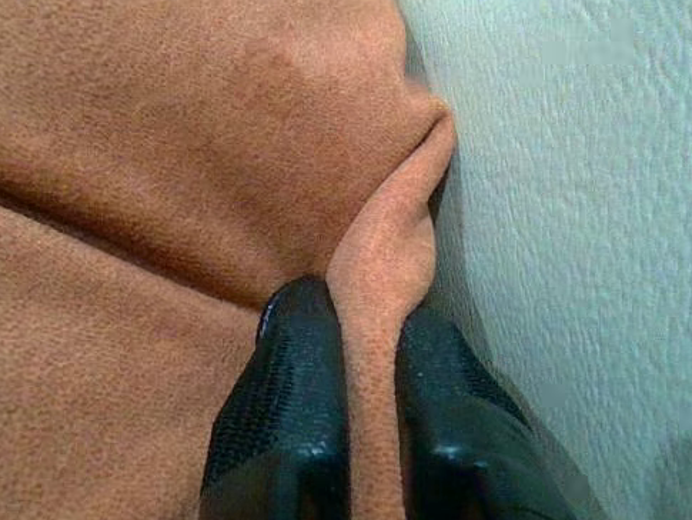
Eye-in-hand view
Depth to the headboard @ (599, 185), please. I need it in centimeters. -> 10.2cm
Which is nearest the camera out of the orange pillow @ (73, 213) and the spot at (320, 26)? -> the orange pillow @ (73, 213)
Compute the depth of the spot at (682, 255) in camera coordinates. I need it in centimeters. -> 8.9cm
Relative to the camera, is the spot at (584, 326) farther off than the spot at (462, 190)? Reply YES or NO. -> NO
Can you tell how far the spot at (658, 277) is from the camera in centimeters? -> 9.3cm
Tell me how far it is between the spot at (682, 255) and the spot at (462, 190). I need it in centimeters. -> 5.3cm
